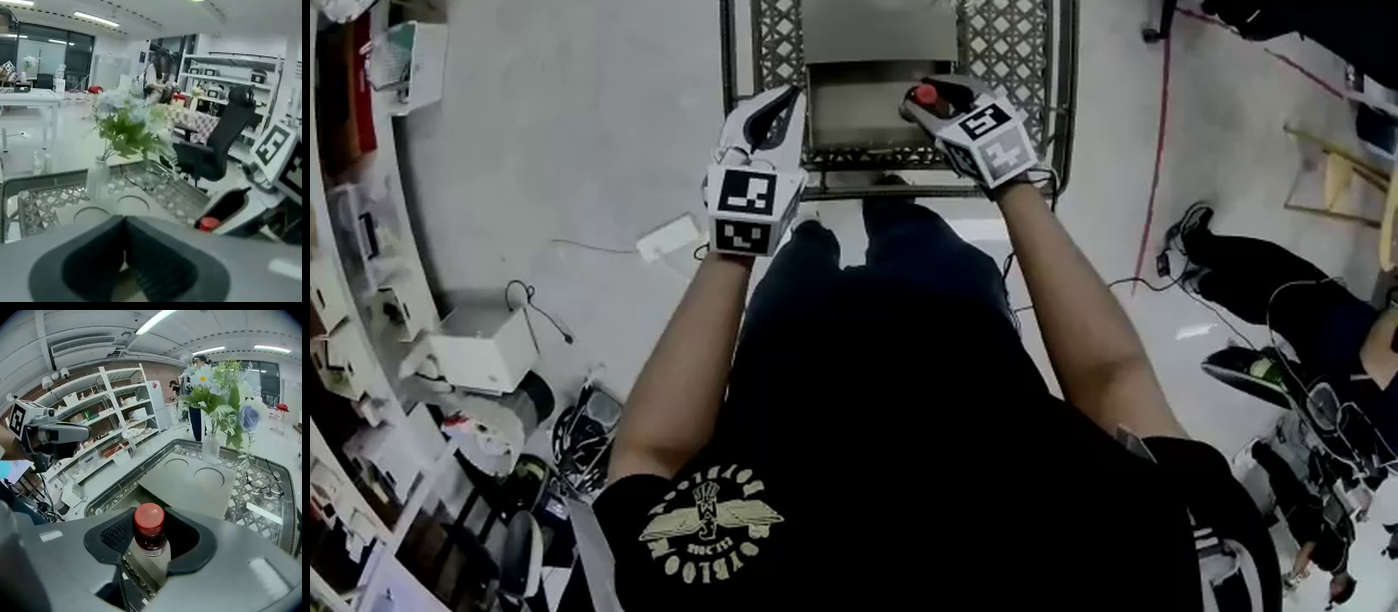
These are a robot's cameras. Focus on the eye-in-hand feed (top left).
Q: Which is closest to the camera between point column 38, row 115 and point column 88, row 150?
A: Point column 38, row 115
Q: Distance of point column 245, row 107 from the lens in m?
A: Approximately 1.19m
Q: Less than 5m from the camera: is that where point column 222, row 1 is?
A: Yep
Q: Please report the distance between the lens and point column 47, row 68. Measure in m.
A: Approximately 3.82m
Q: Estimate how far from the lens point column 166, row 5 is. Measure in m.
A: Approximately 2.67m
Q: the depth at point column 135, row 195 in m?
A: Approximately 0.43m
Q: Estimate the distance that separates point column 245, row 107 and point column 135, row 195. Measure in m.
A: Approximately 1.17m
